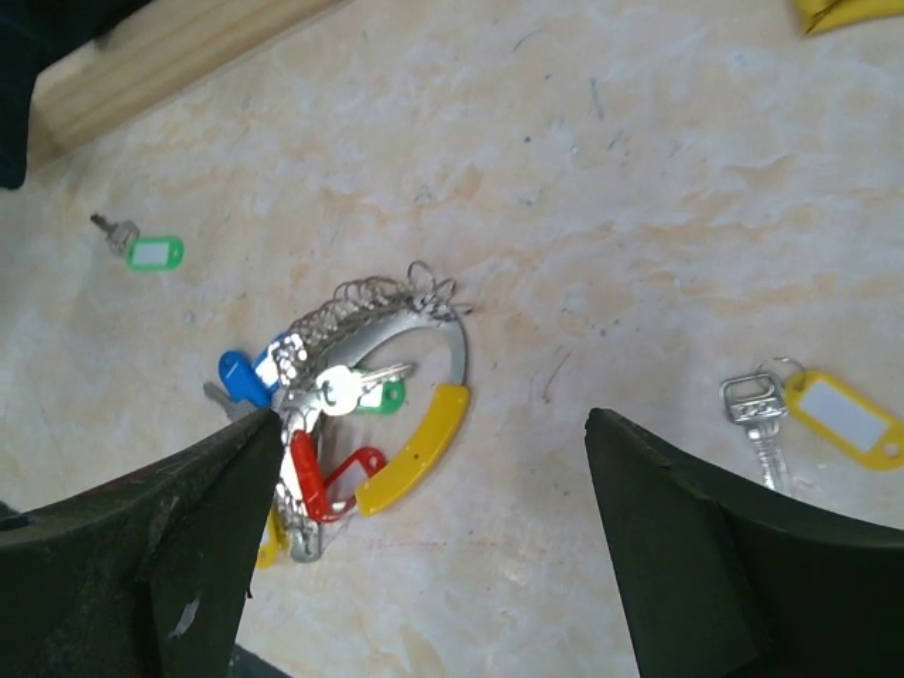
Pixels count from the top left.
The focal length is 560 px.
> Would sliding the yellow tag at column 821, row 401 leftward in the image start closing the horizontal gap to the green tag at column 149, row 253?
yes
> Dragging the green tag at column 149, row 253 to the left in the image: toward the centre or away from the centre?
away from the centre
> Were both items moved onto the same ray from the camera without changing their distances, which would be the occluded one, the green tag at column 149, row 253 or the yellow tag at column 821, row 401?
the green tag
> Suppose the picture is rotated 270 degrees clockwise. Is the yellow tag at column 821, row 401 then in the top or bottom half?
top
